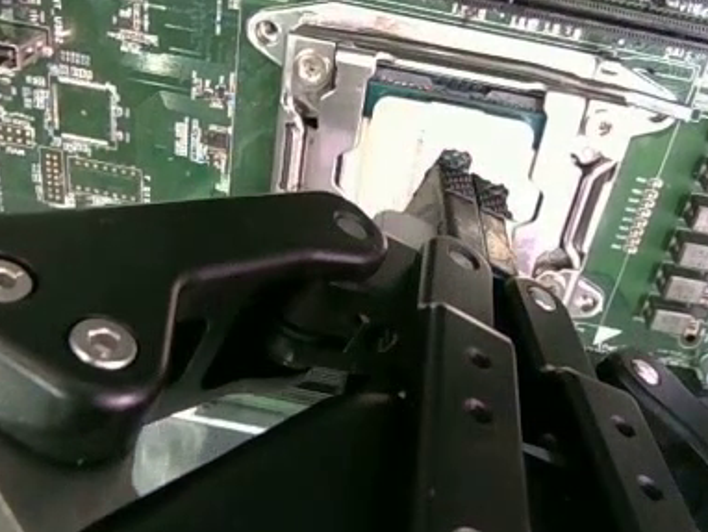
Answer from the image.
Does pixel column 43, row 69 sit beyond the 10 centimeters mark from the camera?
yes
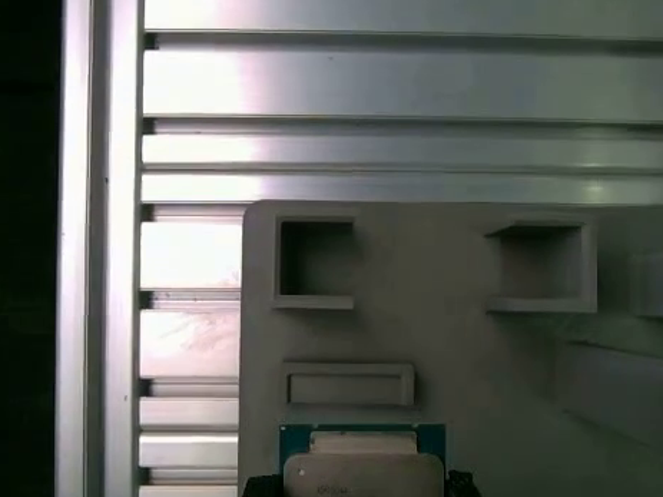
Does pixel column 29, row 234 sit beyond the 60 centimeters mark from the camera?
yes
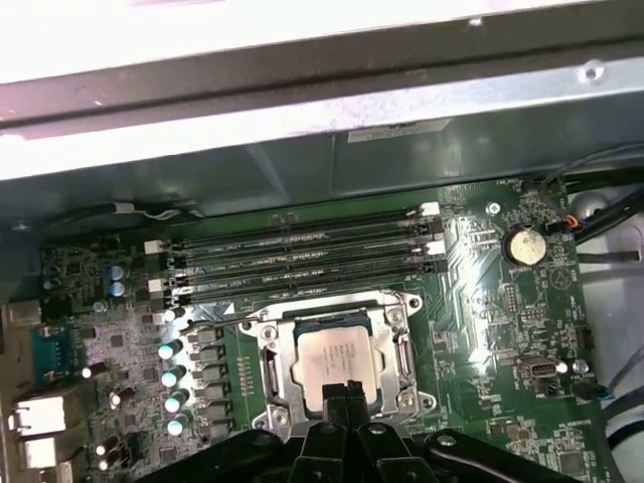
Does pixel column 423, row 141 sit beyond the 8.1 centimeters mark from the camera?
yes
